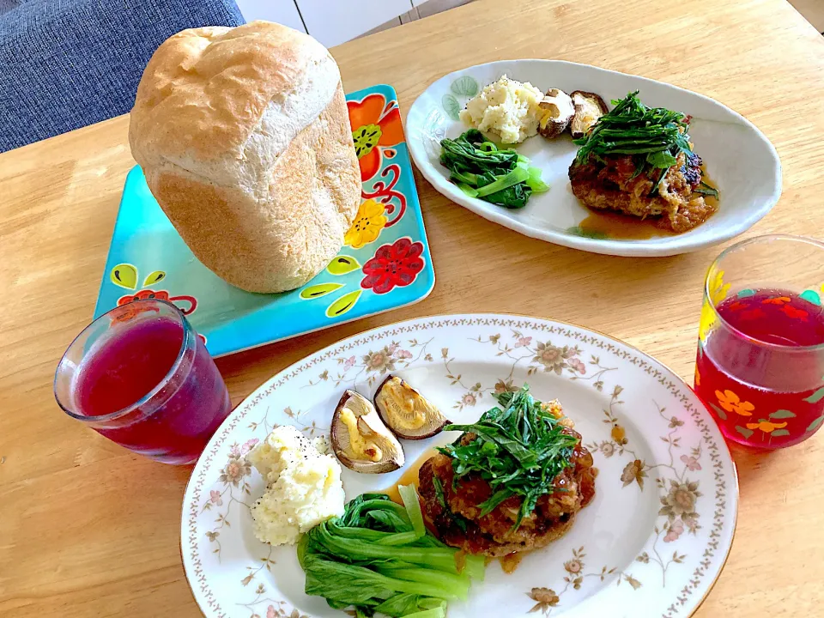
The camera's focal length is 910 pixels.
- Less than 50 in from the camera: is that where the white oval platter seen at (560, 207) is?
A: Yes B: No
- A: Yes
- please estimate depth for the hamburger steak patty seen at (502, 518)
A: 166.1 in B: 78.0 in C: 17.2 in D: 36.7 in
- C: 17.2 in
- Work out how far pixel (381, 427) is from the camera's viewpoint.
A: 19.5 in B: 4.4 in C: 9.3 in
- A: 19.5 in
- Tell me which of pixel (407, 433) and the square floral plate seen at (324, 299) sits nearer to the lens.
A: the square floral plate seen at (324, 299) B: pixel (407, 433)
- B: pixel (407, 433)
